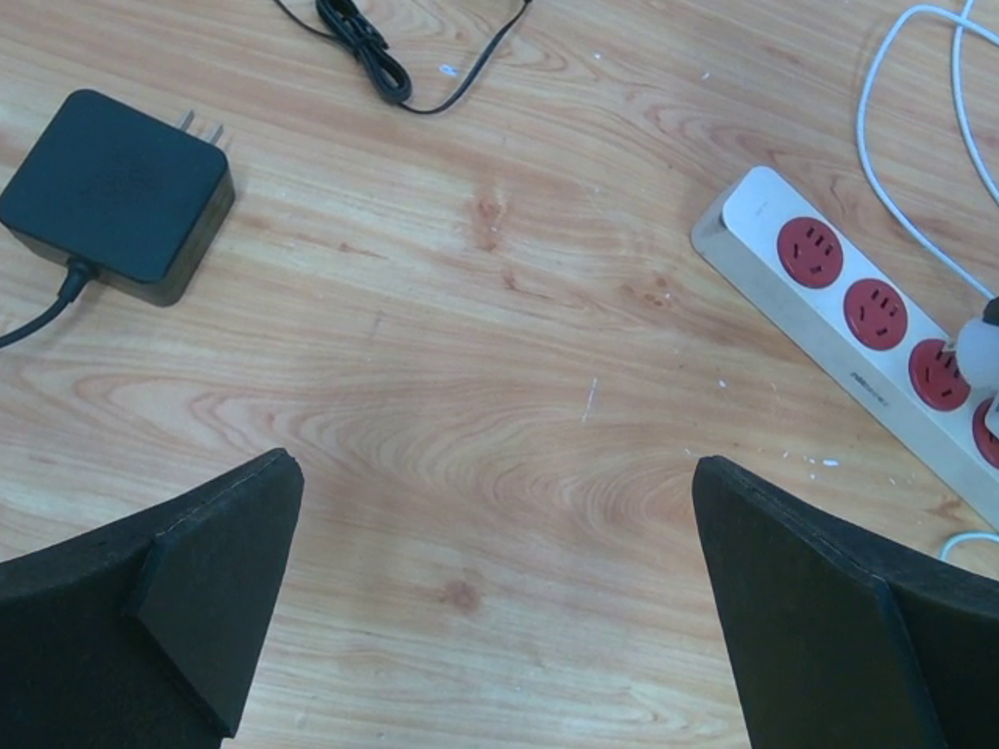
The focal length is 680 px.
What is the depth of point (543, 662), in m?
0.282
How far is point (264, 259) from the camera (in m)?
0.287
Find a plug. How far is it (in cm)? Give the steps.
Location: (116, 202)
Edge pixels: (80, 265), (160, 121)
Span in the image = √((160 − 80)² + (265 − 121)²) = 165 px
Actual span ≈ 6.3 cm
Distance from the camera = focal length × actual span ÷ span in the image = 680 × 6.3 ÷ 165 = 26.0 cm
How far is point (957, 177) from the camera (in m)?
0.404
